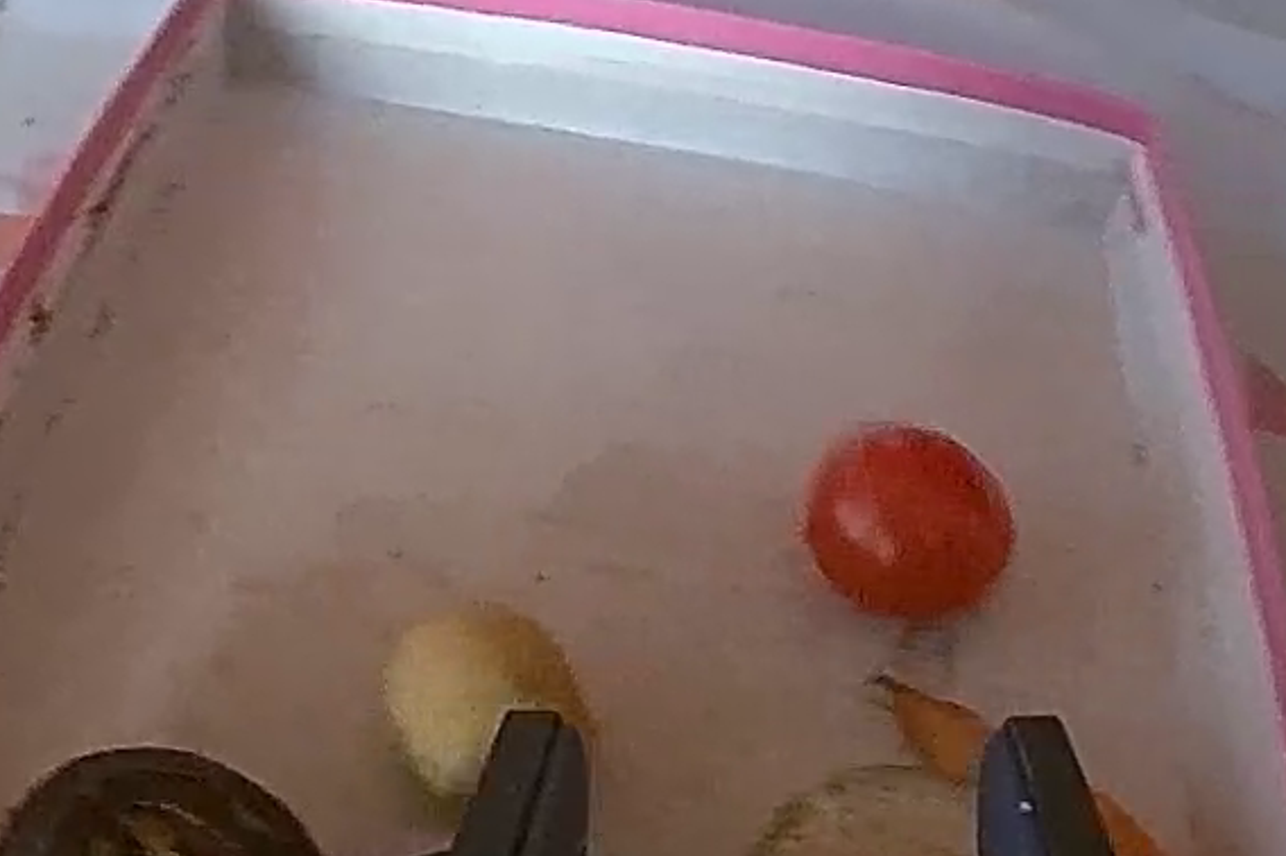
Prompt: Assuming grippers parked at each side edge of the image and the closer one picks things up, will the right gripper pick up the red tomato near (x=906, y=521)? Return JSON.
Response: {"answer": "yes"}

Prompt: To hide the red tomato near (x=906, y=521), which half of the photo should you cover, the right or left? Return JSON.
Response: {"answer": "right"}

